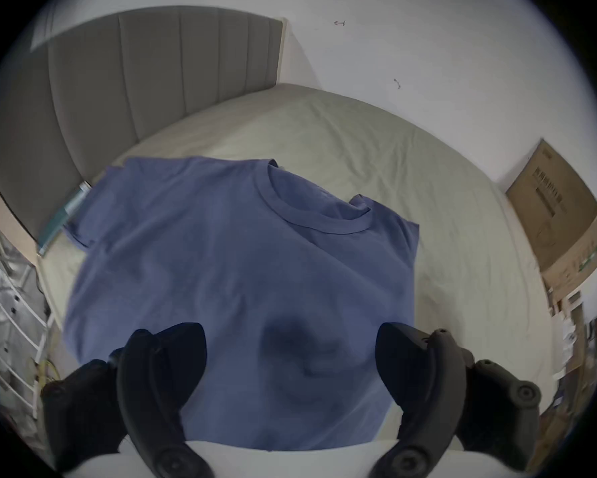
Compute the depth of pixel (345, 283) in camera coordinates. No need to be exact. Don't use digits.

Seventeen centimetres.

What's the camera's distance to pixel (224, 148)? No need to be exact. Don't use digits.

Thirty centimetres.

What is the direct line distance between pixel (382, 105) and pixel (323, 254)? No need to be exact. Don't use digits.

Ninety-six centimetres.

